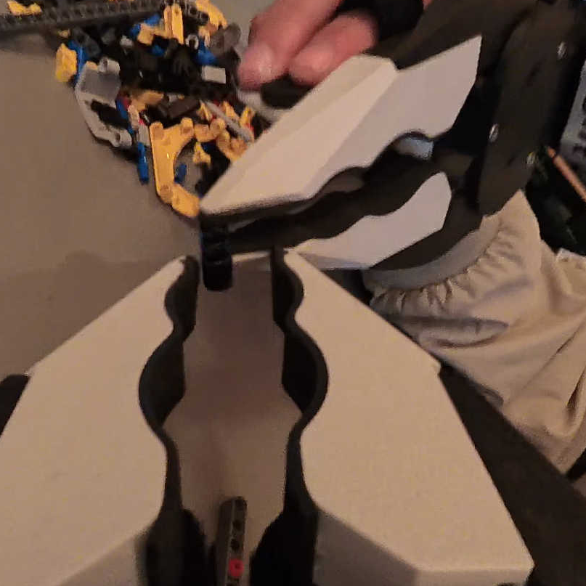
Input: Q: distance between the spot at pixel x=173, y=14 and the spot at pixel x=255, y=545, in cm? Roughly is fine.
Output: ~30cm
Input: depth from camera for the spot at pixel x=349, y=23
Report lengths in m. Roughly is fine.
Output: ~0.20m
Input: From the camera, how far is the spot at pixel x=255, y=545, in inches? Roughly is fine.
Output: ~9in
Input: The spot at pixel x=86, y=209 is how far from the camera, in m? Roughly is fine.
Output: ~0.26m
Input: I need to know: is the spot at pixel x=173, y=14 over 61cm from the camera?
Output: Nope
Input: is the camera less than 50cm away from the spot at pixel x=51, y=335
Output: Yep
